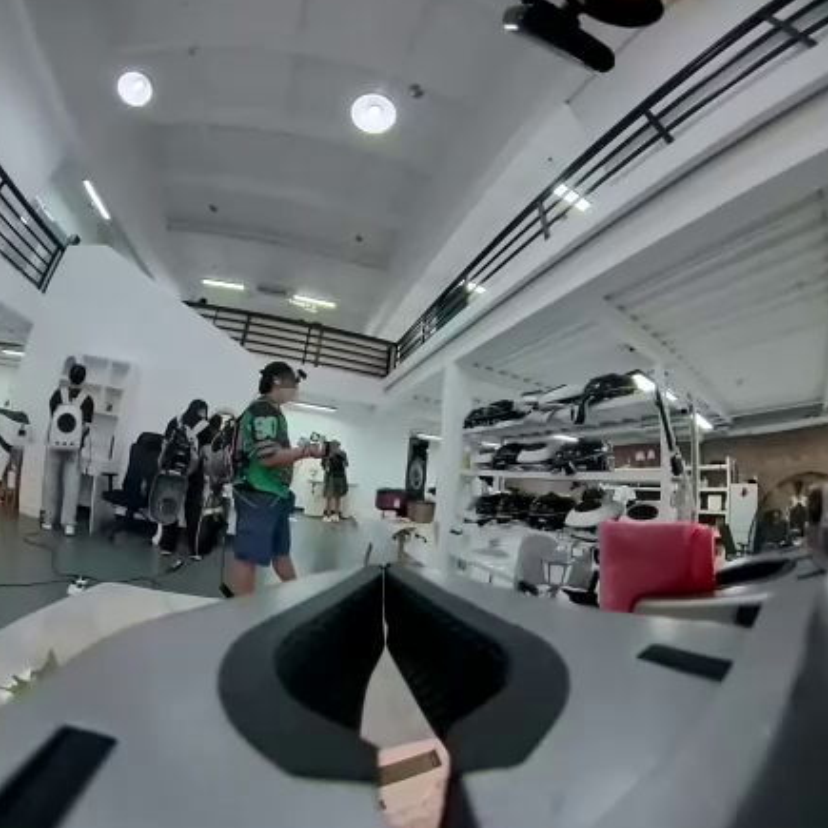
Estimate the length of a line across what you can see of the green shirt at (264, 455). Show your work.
Actual span ≈ 52.9 cm
Opposite edges: (262, 490), (269, 401)
Span in the image = sqrt((269 - 262)^2 + (490 - 401)^2) = 89 px
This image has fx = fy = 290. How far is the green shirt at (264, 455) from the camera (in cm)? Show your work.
Distance from the camera = focal length * actual span / span in the image = 290 * 52.9 / 89 = 172.4 cm
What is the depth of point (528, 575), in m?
1.271
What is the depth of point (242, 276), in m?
6.561
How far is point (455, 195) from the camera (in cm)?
376.1
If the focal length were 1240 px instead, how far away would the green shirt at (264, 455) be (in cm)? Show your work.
Distance from the camera = focal length * actual span / span in the image = 1240 * 52.9 / 89 = 737.0 cm
